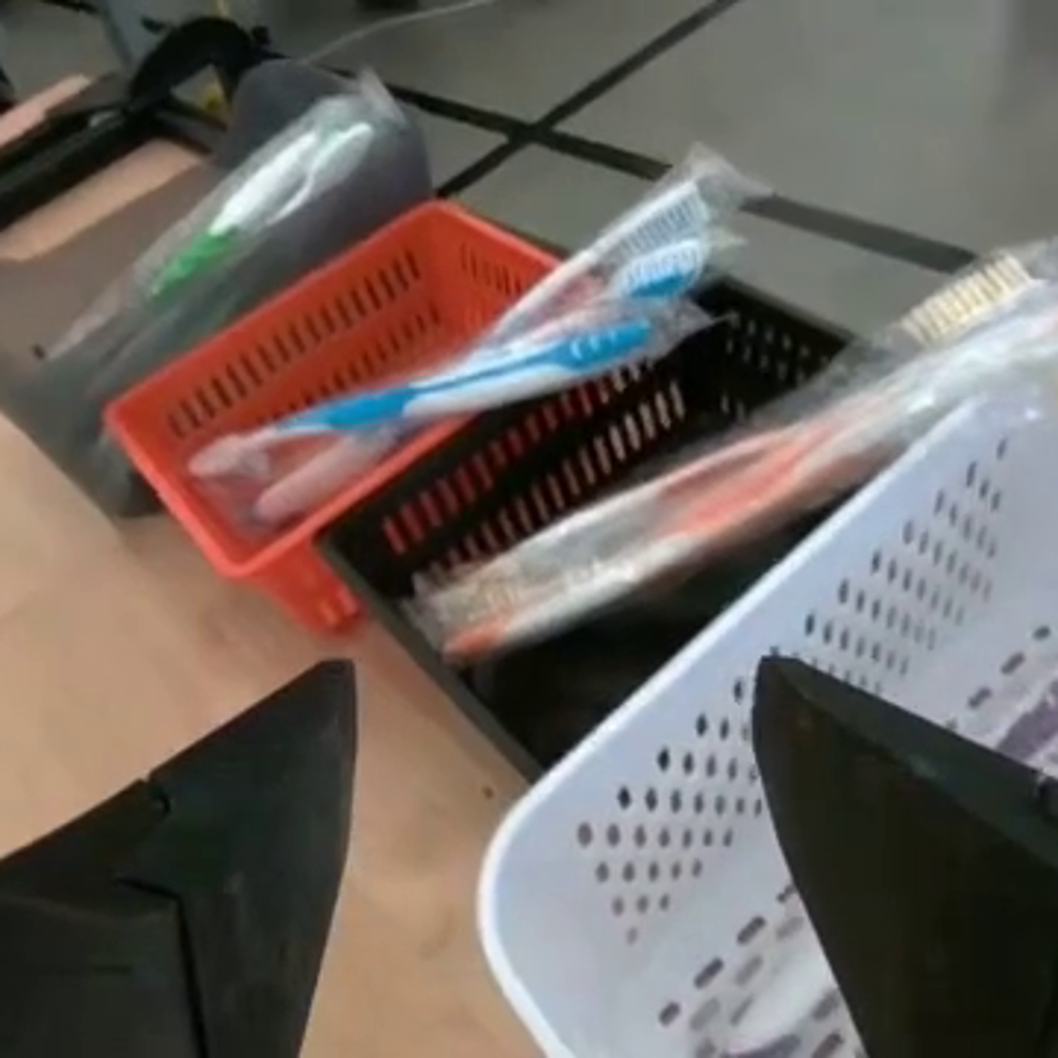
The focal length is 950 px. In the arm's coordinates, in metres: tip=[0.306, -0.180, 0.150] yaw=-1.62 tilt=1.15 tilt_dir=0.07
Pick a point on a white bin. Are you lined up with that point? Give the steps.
White bin: at (927, 677)
Spot straight below the gripper: below the picture
Error right in the picture ~ 0.077 m
Error up in the picture ~ 0.083 m
Picture right, in the arm's axes = (cos(yaw), sin(yaw)) = (cos(-1.62), sin(-1.62)) = (-0.049, -0.999)
Picture up, in the arm's axes = (-sin(yaw), cos(yaw)) = (0.999, -0.049)
Move = error right * picture right + error up * picture up = 0.077 * (-0.049, -0.999) + 0.083 * (0.999, -0.049) = (0.079, -0.081) m
New position = tip + move = (0.306, -0.180) + (0.079, -0.081) = (0.385, -0.261) m
Length of the move = sqrt(0.079**2 + (-0.081)**2) = 0.113 m
Lined up (within 0.02 m)? 0.113 >= 0.02, so no
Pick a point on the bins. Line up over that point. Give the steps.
Bins: at (368, 354)
Spot straight below the gripper: below the picture
Error right in the picture ~ -0.081 m
Error up in the picture ~ 0.253 m
Picture right, in the arm's axes = (cos(yaw), sin(yaw)) = (cos(-1.62), sin(-1.62)) = (-0.049, -0.999)
Picture up, in the arm's axes = (-sin(yaw), cos(yaw)) = (0.999, -0.049)
Move = error right * picture right + error up * picture up = -0.081 * (-0.049, -0.999) + 0.253 * (0.999, -0.049) = (0.257, 0.069) m
New position = tip + move = (0.306, -0.180) + (0.257, 0.069) = (0.563, -0.111) m
Length of the move = sqrt(0.257**2 + 0.069**2) = 0.266 m
Already lined up (within 0.02 m)? 0.266 >= 0.02, so no
